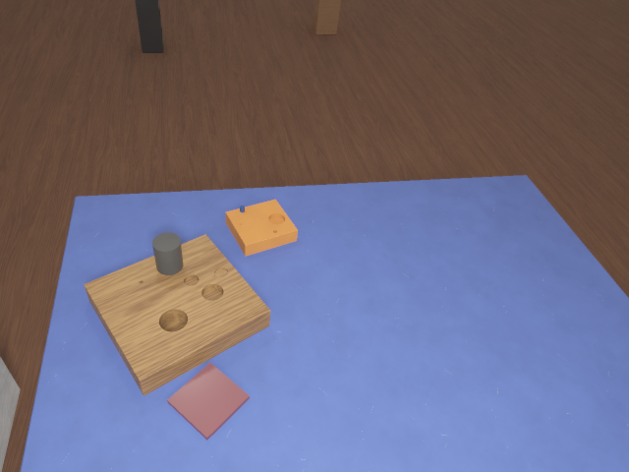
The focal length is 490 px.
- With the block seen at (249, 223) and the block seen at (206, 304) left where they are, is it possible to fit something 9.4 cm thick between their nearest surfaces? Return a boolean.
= false
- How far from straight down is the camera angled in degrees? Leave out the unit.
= 47
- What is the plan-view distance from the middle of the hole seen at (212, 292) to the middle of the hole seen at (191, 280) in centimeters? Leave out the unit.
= 4.2
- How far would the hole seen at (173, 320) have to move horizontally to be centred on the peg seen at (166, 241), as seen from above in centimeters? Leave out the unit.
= 10.9
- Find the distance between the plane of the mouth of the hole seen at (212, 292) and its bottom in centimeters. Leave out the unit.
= 1.5
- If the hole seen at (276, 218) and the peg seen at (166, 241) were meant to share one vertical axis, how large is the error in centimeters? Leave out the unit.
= 22.2
